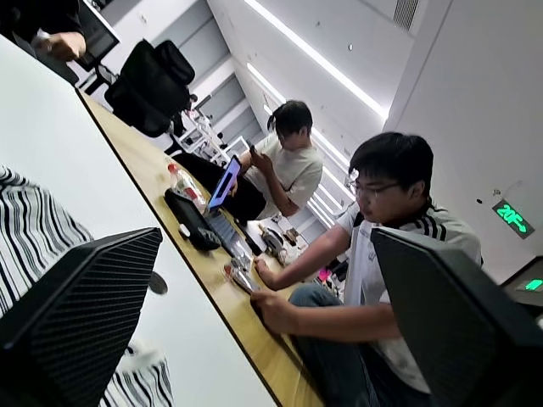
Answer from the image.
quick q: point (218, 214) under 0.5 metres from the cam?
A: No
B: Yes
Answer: A
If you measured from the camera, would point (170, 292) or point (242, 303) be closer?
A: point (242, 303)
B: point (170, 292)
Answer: B
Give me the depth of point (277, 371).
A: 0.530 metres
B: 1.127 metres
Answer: A
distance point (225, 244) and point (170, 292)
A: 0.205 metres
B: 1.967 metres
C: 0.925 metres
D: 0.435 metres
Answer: D
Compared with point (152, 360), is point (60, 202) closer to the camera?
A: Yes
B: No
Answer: B
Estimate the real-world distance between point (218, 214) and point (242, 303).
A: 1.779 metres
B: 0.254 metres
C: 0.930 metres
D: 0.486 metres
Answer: D
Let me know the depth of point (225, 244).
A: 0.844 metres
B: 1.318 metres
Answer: A
